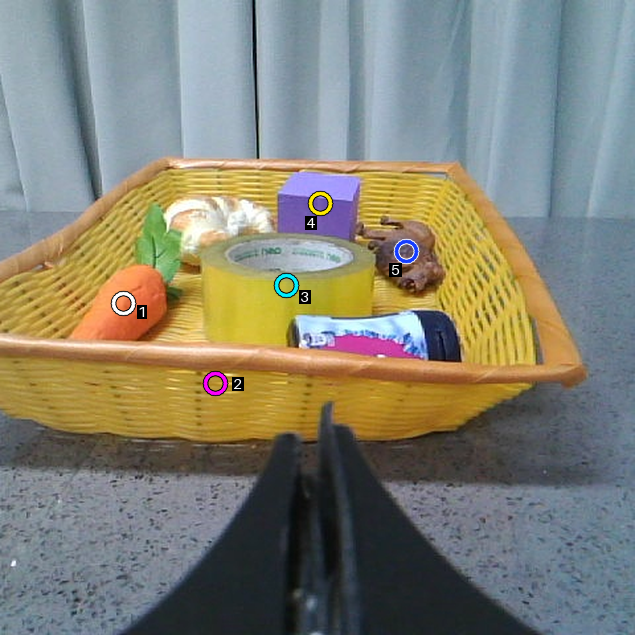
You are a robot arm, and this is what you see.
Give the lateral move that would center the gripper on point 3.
left 1.4 cm
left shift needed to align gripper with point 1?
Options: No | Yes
Yes
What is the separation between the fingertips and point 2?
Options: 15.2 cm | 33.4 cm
15.2 cm
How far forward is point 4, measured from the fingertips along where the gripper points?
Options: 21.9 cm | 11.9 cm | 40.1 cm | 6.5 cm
40.1 cm
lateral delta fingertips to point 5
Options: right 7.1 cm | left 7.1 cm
right 7.1 cm
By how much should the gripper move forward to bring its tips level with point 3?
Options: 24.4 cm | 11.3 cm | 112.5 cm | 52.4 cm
24.4 cm
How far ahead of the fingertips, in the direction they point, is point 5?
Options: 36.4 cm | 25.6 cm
36.4 cm
